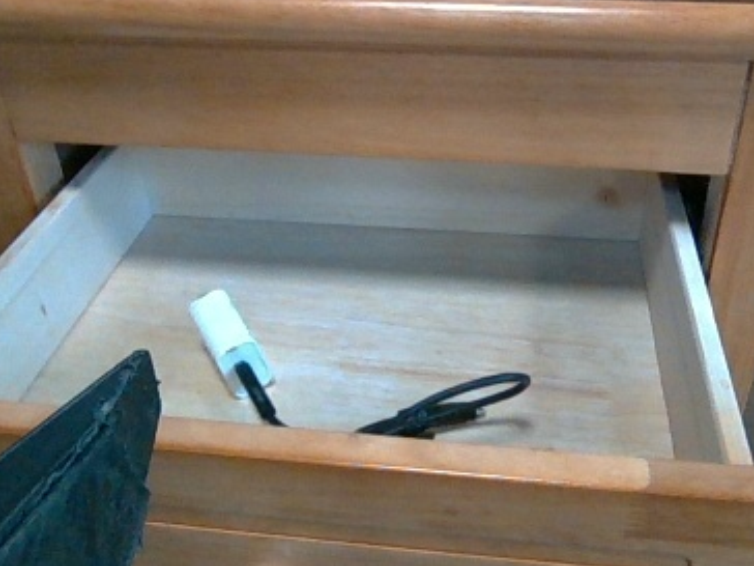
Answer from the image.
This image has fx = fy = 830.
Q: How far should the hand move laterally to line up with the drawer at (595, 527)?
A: Right 49 millimetres
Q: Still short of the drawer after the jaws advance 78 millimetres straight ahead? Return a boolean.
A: True
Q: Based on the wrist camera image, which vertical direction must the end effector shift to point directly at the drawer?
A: Down
